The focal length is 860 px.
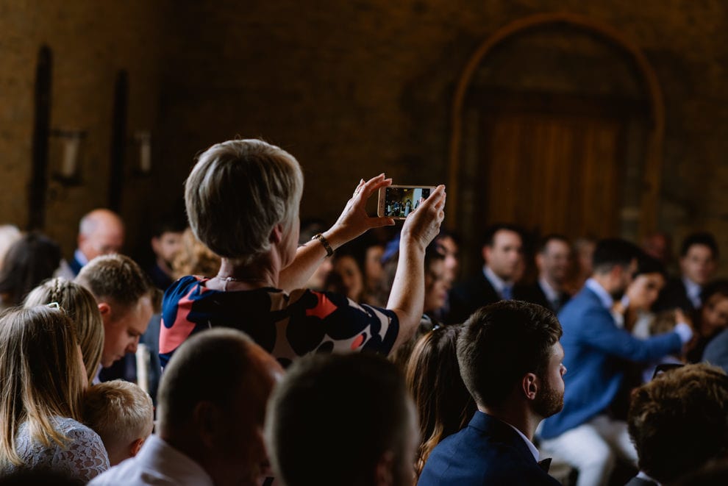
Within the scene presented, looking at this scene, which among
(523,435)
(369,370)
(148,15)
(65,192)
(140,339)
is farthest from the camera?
(148,15)

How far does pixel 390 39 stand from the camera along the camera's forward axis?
898cm

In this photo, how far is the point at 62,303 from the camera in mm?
2430

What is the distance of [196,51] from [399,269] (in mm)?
7505

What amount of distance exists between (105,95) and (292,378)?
650 centimetres

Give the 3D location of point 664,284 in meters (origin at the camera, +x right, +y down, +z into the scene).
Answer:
(2.27, 0.32, 6.50)

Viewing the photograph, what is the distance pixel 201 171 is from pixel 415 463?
111cm

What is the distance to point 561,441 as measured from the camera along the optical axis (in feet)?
14.8

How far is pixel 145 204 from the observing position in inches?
337

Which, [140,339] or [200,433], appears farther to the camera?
[140,339]

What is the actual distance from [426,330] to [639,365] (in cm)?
205

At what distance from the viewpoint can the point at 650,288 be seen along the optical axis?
516 cm

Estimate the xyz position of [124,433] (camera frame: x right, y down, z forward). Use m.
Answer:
(-0.61, 0.48, 2.18)

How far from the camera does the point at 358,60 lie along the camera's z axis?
8.97 metres

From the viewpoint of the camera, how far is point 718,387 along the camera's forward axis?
216 centimetres

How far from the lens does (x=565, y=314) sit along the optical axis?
4.75 m

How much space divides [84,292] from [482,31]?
7.29 m

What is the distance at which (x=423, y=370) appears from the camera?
7.90ft

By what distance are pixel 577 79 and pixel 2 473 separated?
27.1ft

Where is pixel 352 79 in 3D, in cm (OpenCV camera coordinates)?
(-12, -170, 898)

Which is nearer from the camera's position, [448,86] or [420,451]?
[420,451]

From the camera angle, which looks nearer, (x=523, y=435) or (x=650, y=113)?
(x=523, y=435)

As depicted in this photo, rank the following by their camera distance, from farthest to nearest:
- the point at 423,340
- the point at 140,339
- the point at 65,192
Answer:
the point at 65,192, the point at 140,339, the point at 423,340
